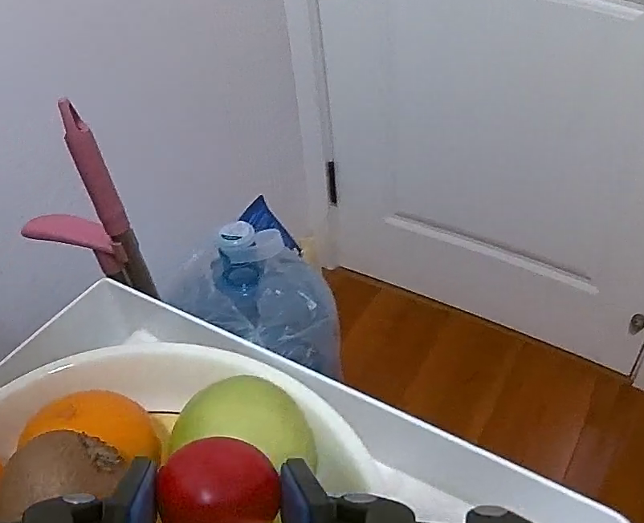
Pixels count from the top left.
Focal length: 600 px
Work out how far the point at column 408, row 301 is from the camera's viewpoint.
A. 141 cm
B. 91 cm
A

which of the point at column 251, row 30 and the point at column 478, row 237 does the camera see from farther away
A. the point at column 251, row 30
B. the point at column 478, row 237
B

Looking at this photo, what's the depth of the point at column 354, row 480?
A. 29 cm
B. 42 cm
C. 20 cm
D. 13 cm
C

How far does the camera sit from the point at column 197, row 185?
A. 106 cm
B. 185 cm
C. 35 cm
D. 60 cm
A

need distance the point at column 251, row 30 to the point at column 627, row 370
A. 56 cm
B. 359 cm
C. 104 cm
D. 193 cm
C

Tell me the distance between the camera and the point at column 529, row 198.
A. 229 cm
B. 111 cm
B

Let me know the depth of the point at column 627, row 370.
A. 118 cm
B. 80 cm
A

